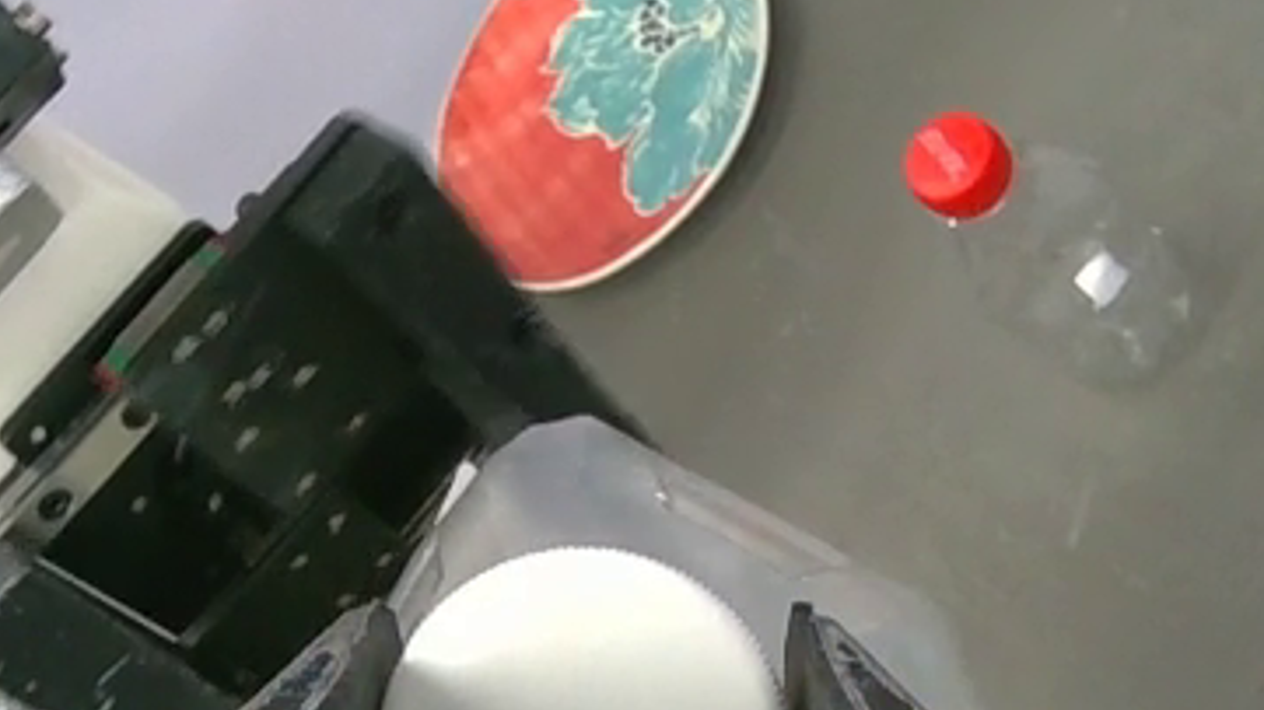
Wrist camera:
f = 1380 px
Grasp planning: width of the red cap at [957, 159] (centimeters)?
3.3 centimeters wide.

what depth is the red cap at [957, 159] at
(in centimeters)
Its depth is about 40.7 centimeters.

